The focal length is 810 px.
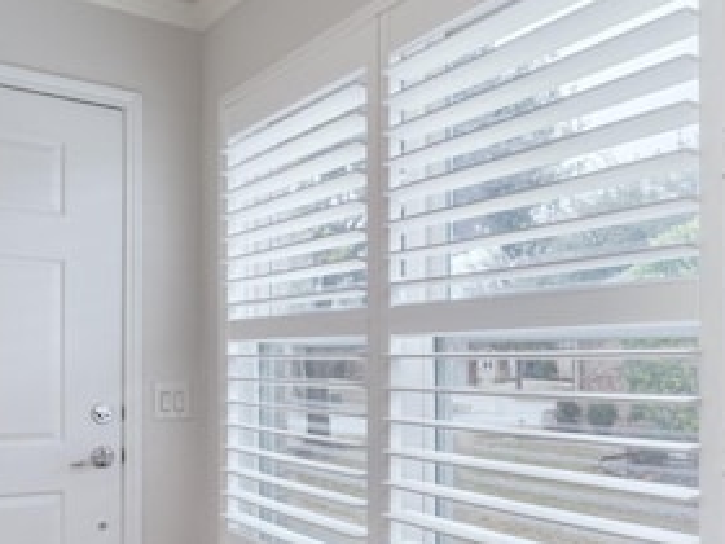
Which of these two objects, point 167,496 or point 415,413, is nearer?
point 415,413

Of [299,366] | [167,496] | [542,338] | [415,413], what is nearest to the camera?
[542,338]

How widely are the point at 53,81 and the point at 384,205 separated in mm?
1314

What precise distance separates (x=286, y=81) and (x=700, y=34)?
1368 millimetres

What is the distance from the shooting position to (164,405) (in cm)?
271

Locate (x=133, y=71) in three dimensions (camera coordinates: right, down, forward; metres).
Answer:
(-0.76, -0.65, 2.80)

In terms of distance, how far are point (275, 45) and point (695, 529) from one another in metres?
1.83

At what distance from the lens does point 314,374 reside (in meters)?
2.21

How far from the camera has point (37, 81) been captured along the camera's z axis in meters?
2.61

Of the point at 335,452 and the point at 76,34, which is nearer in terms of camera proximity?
the point at 335,452

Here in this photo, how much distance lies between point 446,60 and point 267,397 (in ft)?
3.81

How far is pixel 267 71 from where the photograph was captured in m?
2.47

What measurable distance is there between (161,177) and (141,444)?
2.96 feet

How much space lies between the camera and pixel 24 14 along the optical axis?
2628mm

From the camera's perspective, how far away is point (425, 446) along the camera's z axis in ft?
6.03

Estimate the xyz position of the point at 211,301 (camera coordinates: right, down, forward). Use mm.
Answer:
(-512, 111, 2766)

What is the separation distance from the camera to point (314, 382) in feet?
7.01

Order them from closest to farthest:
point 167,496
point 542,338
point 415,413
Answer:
point 542,338, point 415,413, point 167,496

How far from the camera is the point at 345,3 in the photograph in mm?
2150

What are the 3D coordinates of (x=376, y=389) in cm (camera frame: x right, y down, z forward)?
(4, 29, 191)

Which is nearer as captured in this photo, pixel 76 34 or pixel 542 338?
pixel 542 338

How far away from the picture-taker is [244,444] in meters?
2.51

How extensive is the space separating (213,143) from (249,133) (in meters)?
0.27
